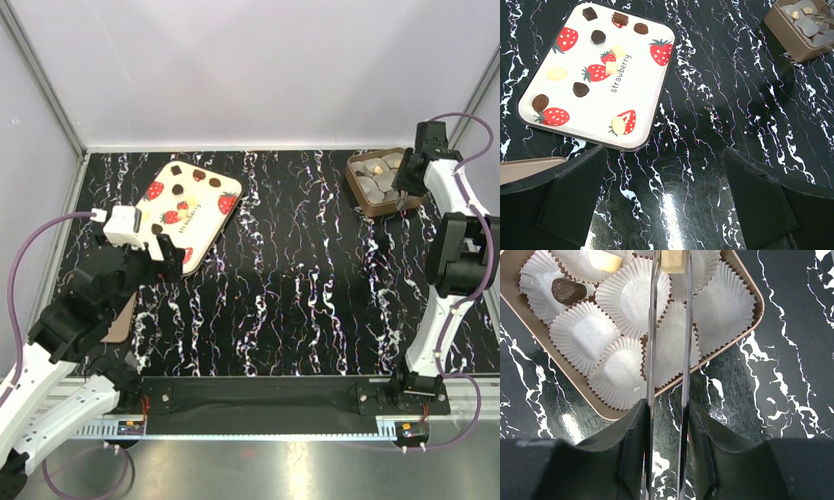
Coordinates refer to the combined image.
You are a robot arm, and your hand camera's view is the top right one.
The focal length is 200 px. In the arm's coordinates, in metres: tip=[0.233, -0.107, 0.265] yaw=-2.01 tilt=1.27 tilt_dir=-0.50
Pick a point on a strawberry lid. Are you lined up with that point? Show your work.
Strawberry lid: at (593, 78)
Where the gripper would land if lowered vertically: (641, 189)
Error right in the picture ~ -0.118 m
Error up in the picture ~ 0.230 m
Picture right, in the arm's axes = (cos(yaw), sin(yaw)) = (cos(-2.01), sin(-2.01)) = (-0.425, -0.905)
Picture up, in the arm's axes = (-sin(yaw), cos(yaw)) = (0.905, -0.425)
Move = error right * picture right + error up * picture up = -0.118 * (-0.425, -0.905) + 0.230 * (0.905, -0.425) = (0.258, 0.009) m
New position = tip + move = (0.233, -0.107) + (0.258, 0.009) = (0.491, -0.098) m
Length of the move = sqrt(0.258**2 + 0.009**2) = 0.258 m
Lined up (within 0.02 m)? 0.258 >= 0.02, so no
